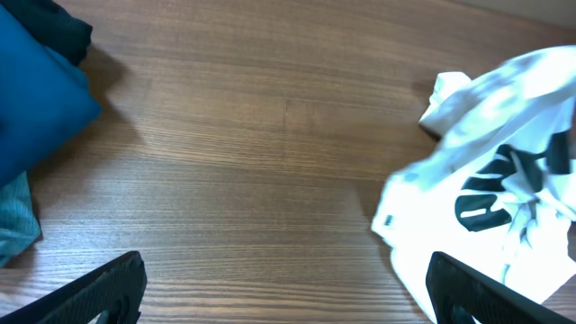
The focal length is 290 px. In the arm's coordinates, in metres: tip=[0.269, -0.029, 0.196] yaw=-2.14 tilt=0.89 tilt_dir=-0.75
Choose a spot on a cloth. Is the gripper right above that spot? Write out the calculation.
Cloth: at (58, 31)
Where the gripper would land: (238, 282)
Offset right in the picture ~ -0.188 m
Offset up in the picture ~ 0.211 m
Picture right, in the arm's axes = (cos(yaw), sin(yaw)) = (cos(-2.14), sin(-2.14)) = (-0.539, -0.842)
Picture up, in the arm's axes = (-sin(yaw), cos(yaw)) = (0.842, -0.539)
Move = offset right * picture right + offset up * picture up = -0.188 * (-0.539, -0.842) + 0.211 * (0.842, -0.539) = (0.279, 0.045) m
New position = tip + move = (0.269, -0.029) + (0.279, 0.045) = (0.548, 0.016) m
Length of the move = sqrt(0.279**2 + 0.045**2) = 0.283 m
Lined up (within 0.02 m)? 0.283 >= 0.02, so no
